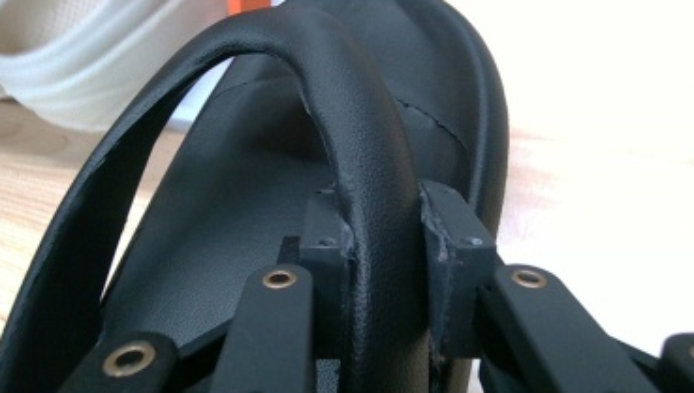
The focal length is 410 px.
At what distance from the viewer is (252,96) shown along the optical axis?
0.164m

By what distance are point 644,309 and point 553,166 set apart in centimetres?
6.4

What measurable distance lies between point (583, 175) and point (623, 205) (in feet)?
0.062

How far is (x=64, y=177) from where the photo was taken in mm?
227

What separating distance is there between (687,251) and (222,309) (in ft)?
0.549

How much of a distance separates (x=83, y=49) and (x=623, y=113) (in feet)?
0.782

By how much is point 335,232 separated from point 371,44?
114mm

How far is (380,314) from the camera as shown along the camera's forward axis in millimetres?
75

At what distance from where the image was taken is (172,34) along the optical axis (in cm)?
19.9

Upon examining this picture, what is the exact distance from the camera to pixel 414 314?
0.079m

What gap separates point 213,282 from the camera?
113 millimetres

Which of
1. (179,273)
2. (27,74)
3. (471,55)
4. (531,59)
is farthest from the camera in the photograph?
(531,59)

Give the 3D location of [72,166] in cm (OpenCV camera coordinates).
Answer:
(-15.5, -1.7, 22.9)

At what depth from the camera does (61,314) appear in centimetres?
13.0

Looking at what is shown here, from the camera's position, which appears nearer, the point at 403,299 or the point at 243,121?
the point at 403,299

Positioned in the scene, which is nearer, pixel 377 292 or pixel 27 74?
pixel 377 292

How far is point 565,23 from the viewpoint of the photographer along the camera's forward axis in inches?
8.15

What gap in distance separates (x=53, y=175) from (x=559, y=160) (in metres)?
0.263

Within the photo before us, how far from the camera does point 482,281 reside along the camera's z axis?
0.071 metres

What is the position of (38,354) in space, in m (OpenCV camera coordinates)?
(-0.096, 0.049, 0.127)

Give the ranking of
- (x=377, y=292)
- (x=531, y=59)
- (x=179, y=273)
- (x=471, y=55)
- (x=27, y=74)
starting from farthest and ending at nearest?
(x=531, y=59) → (x=27, y=74) → (x=471, y=55) → (x=179, y=273) → (x=377, y=292)

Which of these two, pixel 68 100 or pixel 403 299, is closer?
pixel 403 299

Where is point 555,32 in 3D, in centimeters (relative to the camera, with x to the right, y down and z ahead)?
(10.6, -8.3, 20.6)
